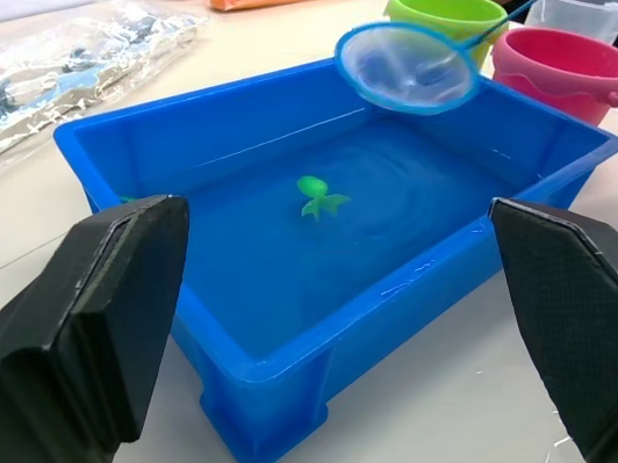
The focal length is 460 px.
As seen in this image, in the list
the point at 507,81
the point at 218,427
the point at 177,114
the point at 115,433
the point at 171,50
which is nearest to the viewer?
the point at 115,433

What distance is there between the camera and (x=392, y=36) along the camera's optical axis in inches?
11.95

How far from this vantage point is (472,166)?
35.3 centimetres

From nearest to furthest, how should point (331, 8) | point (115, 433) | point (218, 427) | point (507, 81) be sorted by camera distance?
point (115, 433)
point (218, 427)
point (507, 81)
point (331, 8)

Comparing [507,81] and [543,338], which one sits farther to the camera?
[507,81]

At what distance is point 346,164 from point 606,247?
29.0cm

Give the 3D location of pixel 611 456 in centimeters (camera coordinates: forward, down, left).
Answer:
(6.4, 3.3, -4.4)

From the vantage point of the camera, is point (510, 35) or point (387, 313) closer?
point (387, 313)

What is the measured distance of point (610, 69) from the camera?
386 millimetres

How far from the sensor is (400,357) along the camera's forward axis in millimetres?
235

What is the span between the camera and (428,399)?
0.219 metres

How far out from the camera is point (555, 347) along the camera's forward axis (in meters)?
0.075

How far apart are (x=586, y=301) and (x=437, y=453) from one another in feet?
0.529

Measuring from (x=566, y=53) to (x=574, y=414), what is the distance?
0.440 meters

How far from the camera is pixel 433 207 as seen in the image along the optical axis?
321mm

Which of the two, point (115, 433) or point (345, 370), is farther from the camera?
point (345, 370)

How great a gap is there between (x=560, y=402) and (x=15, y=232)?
0.319m

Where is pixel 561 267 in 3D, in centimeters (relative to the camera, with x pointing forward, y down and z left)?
(7.3, 0.6, -4.1)

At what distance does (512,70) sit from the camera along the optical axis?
345 mm

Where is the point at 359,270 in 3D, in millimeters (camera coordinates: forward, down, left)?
(273, 24, -30)

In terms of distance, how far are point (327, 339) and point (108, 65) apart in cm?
39.8

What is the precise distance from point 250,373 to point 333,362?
5.3 centimetres

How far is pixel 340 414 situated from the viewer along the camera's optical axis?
21.1cm
